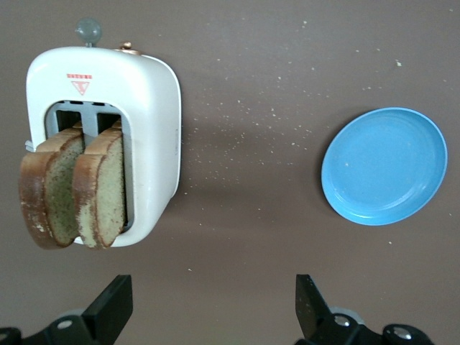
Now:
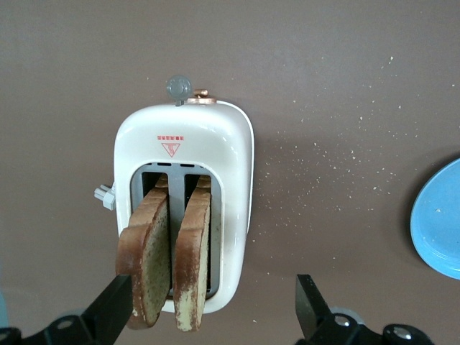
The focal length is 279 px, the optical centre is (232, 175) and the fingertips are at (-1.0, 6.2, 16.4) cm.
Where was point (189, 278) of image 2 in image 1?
[86, 193]
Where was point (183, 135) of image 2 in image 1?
[91, 74]
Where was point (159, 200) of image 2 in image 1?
[71, 135]
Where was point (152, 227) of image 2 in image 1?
[60, 155]
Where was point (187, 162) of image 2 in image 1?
[98, 100]
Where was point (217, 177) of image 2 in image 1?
[126, 115]
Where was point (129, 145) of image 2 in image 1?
[40, 83]
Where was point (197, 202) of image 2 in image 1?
[105, 136]
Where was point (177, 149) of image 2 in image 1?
[87, 88]
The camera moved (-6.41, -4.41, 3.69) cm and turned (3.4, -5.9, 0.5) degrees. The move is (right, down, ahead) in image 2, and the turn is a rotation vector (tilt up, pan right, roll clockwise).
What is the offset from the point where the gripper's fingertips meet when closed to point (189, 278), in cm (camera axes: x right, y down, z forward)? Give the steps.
Match in image 1: (86, 193)
Lens distortion: small
Without the rotation = (86, 193) rotated by (-3.4, 5.9, -0.5) degrees = (120, 210)
Parallax in x = 120 - 189 = -69 px
Pixels from centre = 120 - 232 = -112 px
Depth = (focal length * move right - pixels from centre * move ahead) / parallax = (279 * (-6.41) - (-112) * 3.69) / (-69) = (-1788.39 - (-413.28)) / (-69) = -1375.11 / (-69) = 19.9 cm
Right of the camera = (x - centre x) * depth / focal length = (189 - 232) * 19.9 / 279 = -3.1 cm
Down from the camera = (y - centre y) * depth / focal length = (278 - 175) * 19.9 / 279 = 7.3 cm
From the fingertips = (right, down, depth) - fingertips = (-3.1, 7.3, 19.9) - (-1.0, 6.2, 16.4) = (-2.1, 1.1, 3.5) cm
Between the fingers? no
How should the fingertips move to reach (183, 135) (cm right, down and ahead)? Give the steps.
Match in image 1: (91, 74)
Lens distortion: small
Without the rotation = (91, 74) rotated by (-3.4, 5.9, -0.5) degrees = (127, 97)
Parallax in x = 127 - 183 = -56 px
Pixels from centre = 127 - 232 = -105 px
Depth = (focal length * move right - pixels from centre * move ahead) / parallax = (279 * (-6.41) - (-105) * 3.69) / (-56) = (-1788.39 - (-387.45)) / (-56) = -1400.94 / (-56) = 25.0 cm
Right of the camera = (x - centre x) * depth / focal length = (183 - 232) * 25.0 / 279 = -4.4 cm
Down from the camera = (y - centre y) * depth / focal length = (135 - 175) * 25.0 / 279 = -3.6 cm
From the fingertips = (right, down, depth) - fingertips = (-4.4, -3.6, 25.0) - (-1.0, 6.2, 16.4) = (-3.4, -9.8, 8.6) cm
Between the fingers? no
